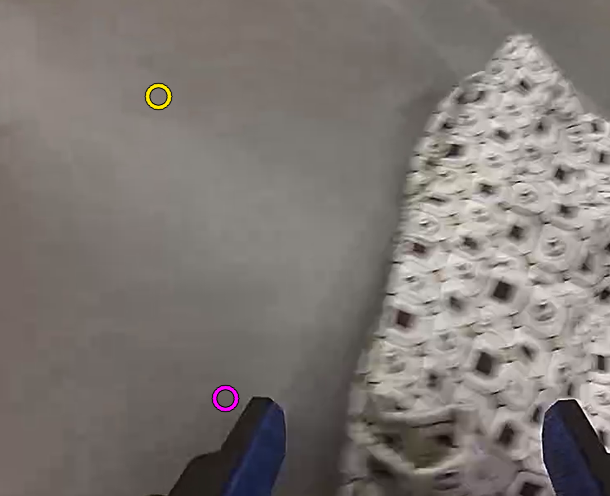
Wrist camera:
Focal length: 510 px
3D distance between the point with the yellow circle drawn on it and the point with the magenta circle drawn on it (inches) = 5.3
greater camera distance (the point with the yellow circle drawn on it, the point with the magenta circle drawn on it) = point with the yellow circle drawn on it
